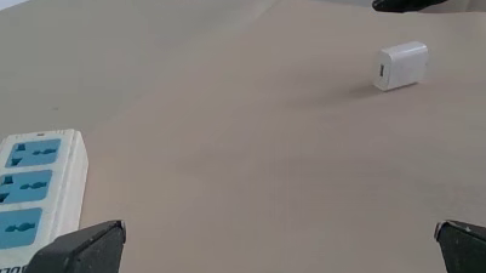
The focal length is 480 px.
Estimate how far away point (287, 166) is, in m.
0.361
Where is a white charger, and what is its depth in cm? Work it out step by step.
Location: (400, 64)
Edge pixels: (373, 72), (427, 59)
Size in pixels = √((427 - 373)² + (72 - 59)²) = 56 px
Real size ≈ 5.4 cm
Distance from the camera = focal length × real size / size in pixels = 480 × 5.4 / 56 = 46.3 cm
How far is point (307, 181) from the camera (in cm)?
34.5
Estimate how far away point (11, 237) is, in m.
0.251
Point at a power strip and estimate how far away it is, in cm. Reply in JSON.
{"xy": [27, 204], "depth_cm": 27.2}
